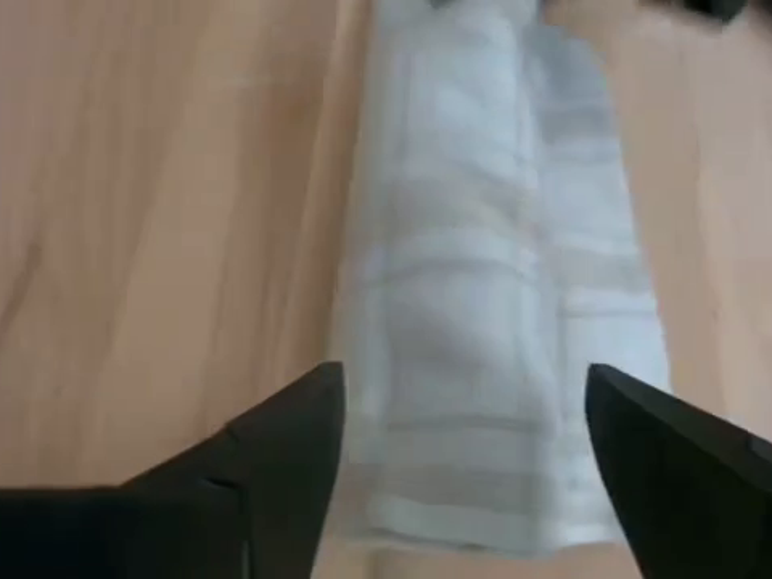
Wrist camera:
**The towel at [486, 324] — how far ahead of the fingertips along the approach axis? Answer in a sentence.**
The approach depth from the fingertips to the towel at [486, 324] is about 4.4 centimeters.

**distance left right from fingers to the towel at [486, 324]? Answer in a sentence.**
The lateral move that lines the hand up with the towel at [486, 324] is 1.1 centimeters to the right.

